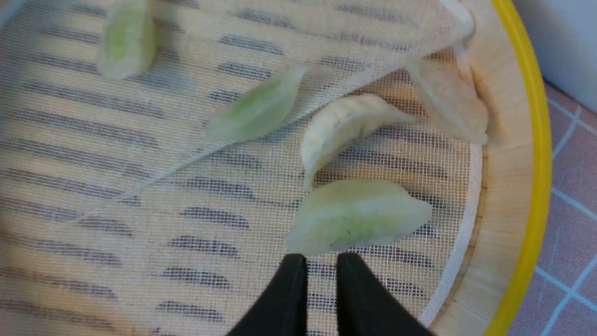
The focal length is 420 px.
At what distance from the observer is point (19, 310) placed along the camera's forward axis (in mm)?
189

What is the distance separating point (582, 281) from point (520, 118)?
9.3 centimetres

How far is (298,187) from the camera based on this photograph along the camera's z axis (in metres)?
0.198

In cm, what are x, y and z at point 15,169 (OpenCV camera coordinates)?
(-12.8, -0.1, 19.2)

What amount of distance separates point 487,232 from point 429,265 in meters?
0.030

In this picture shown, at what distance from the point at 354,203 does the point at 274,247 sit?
1.71 inches

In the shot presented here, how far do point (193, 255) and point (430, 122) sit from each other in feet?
0.418

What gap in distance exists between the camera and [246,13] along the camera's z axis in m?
0.202

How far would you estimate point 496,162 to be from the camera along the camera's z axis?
0.196 m

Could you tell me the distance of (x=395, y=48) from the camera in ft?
0.669

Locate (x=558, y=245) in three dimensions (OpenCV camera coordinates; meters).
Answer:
(0.128, 0.036, 0.208)

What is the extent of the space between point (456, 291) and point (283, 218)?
87 mm

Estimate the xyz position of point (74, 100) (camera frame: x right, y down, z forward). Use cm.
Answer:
(-10.4, -3.3, 19.6)

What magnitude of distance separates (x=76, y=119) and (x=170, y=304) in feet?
0.313

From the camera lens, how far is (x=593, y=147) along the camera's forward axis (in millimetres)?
209

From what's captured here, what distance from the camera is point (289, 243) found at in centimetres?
19.4

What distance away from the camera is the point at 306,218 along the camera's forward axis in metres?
0.187

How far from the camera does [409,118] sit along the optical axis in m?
0.203
